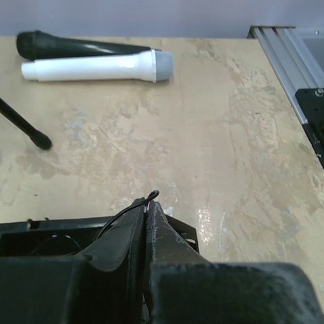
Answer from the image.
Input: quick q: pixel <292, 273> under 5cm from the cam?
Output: Yes
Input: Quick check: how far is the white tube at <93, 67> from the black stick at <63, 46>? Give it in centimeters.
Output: Approx. 6.5cm
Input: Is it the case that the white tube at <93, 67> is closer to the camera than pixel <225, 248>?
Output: No
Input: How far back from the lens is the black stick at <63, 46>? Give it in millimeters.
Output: Approx. 418mm
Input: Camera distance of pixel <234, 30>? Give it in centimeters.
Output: Approx. 55.0cm
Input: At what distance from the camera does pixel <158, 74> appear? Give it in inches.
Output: Approx. 16.4in
